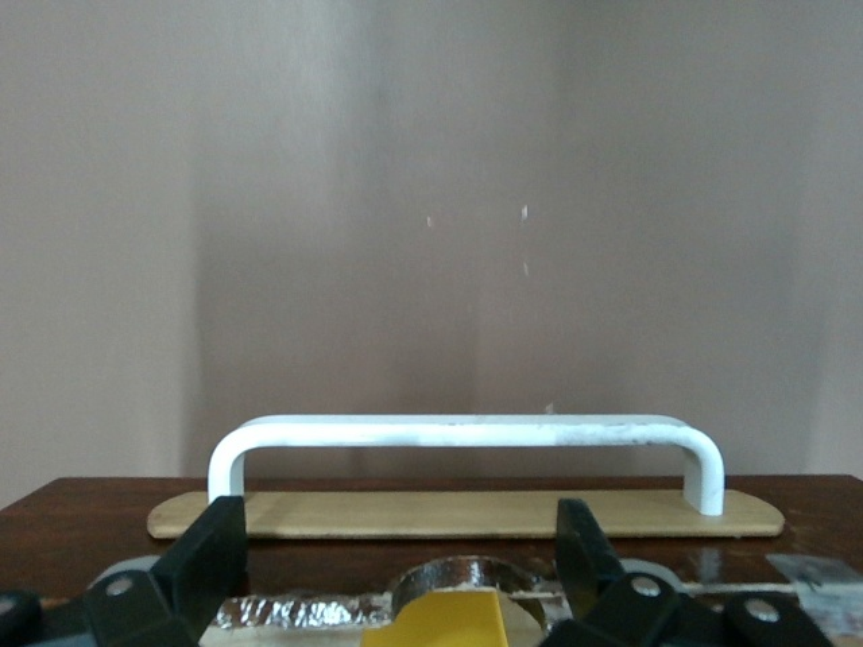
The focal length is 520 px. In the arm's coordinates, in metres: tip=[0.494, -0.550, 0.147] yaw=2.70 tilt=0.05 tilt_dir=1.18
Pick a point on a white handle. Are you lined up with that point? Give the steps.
White handle: pixel (556, 430)
Going straight down, the gripper lands at: (418, 394)
Error right in the image ~ 0.054 m
Error up in the image ~ 0.021 m (measured parallel to the ground, though from here the point appears below the landing spot)
Image right, in the arm's axes = (cos(yaw), sin(yaw)) = (cos(2.70), sin(2.70)) = (-0.904, 0.427)
Image up, in the arm's axes = (-sin(yaw), cos(yaw)) = (-0.427, -0.904)
Move = error right * image right + error up * image up = 0.054 * (-0.904, 0.427) + 0.021 * (-0.427, -0.904) = (-0.058, 0.004) m
Target = tip + move = (0.494, -0.550) + (-0.058, 0.004) = (0.436, -0.546) m
Distance to move = sqrt((-0.058)**2 + 0.004**2) = 0.058 m
Lined up (within 0.02 m)? 0.058 >= 0.02, so no
